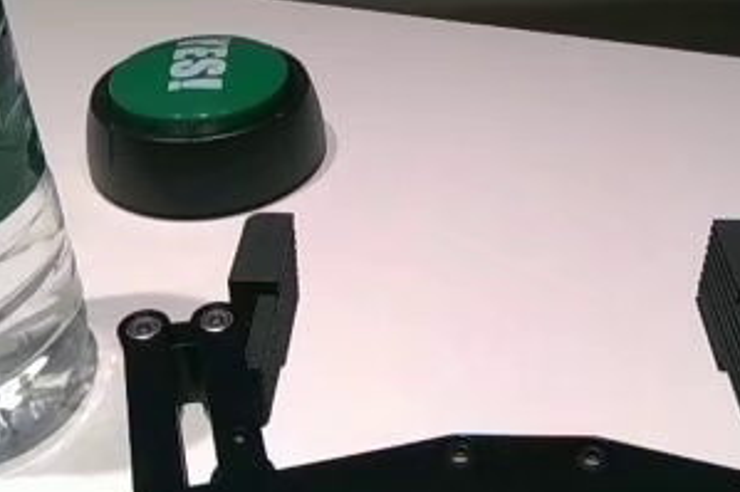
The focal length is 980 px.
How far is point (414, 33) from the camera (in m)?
0.47
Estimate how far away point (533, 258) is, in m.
0.33
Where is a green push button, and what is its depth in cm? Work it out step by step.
Pixel: (206, 112)
Endpoints: (87, 127), (325, 127)
Size in the image = 325 - 87 = 238 px
True size ~ 8.3 cm
Depth = focal length * true size / size in the image = 980 * 8.3 / 238 = 34.2 cm
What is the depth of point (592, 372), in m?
0.28
